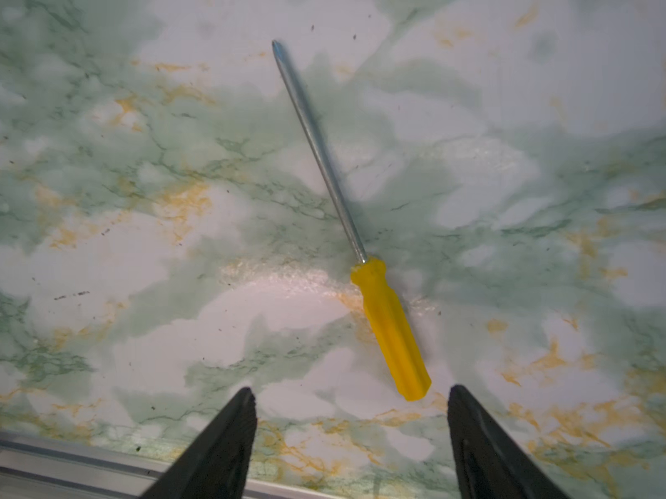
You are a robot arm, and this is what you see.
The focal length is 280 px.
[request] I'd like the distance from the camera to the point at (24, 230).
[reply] It's 160 mm away.
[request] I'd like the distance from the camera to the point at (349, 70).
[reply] It's 117 mm away.
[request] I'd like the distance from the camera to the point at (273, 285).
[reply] It's 147 mm away.
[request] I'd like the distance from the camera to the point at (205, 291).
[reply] It's 154 mm away.
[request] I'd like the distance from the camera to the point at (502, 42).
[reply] It's 108 mm away.
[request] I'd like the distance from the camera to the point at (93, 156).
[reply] It's 142 mm away.
